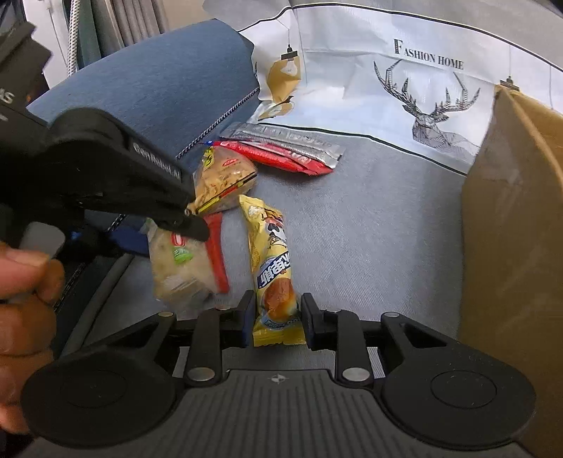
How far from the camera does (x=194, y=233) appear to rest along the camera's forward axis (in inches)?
6.99

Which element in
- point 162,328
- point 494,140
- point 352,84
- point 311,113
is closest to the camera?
point 162,328

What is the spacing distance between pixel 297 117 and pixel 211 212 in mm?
200

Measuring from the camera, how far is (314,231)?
0.228m

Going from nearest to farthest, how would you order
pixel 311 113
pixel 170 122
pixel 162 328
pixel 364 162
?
pixel 162 328 < pixel 170 122 < pixel 364 162 < pixel 311 113

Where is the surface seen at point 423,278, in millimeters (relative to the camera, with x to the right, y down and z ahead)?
(117, 34, 188)

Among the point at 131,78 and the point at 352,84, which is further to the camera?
the point at 352,84

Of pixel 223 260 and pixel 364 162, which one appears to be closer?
pixel 223 260

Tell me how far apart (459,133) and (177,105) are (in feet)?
1.278

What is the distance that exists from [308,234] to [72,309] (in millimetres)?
225

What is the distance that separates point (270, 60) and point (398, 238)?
12.90 inches

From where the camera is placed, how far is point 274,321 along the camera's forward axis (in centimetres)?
12.8

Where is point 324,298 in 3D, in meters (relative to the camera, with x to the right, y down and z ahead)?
(0.034, 0.046, 0.189)

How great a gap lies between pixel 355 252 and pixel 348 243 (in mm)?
10

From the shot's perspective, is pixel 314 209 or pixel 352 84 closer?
pixel 314 209

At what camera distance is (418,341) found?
0.074 metres

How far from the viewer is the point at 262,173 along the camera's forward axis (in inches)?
11.27

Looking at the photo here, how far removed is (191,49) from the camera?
253 millimetres

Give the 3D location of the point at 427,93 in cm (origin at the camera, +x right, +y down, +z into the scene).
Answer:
(24.8, -23.9, 33.8)

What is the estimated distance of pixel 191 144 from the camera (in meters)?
0.291

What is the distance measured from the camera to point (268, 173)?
0.935 feet

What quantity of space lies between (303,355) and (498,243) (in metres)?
0.153

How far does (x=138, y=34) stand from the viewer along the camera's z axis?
1.743 feet
